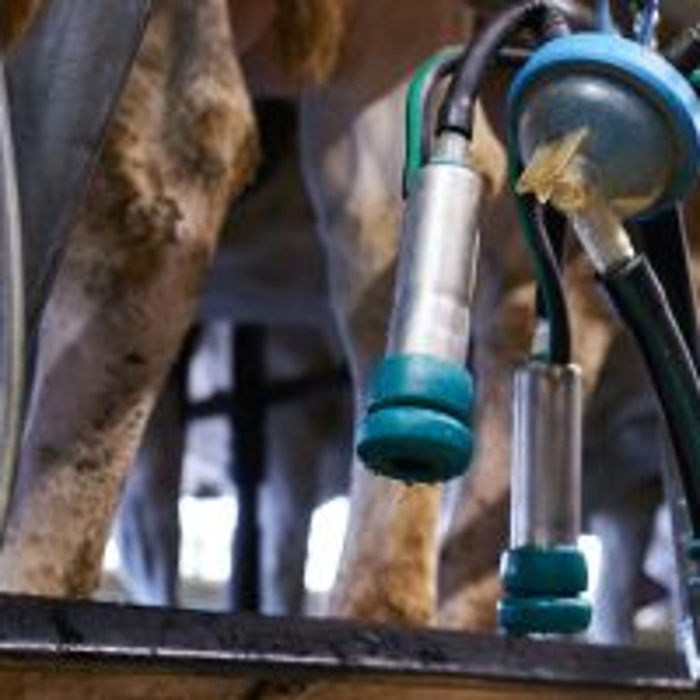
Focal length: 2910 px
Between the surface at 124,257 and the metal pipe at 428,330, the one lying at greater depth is the surface at 124,257.
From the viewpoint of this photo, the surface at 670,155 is one hundred forty-two centimetres away.
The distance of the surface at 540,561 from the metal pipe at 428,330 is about nineteen centimetres.
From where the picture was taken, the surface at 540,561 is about one hundred fifty-two centimetres away.
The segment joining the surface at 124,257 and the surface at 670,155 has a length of fifty centimetres.
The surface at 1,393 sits one hundred thirty centimetres from the camera.
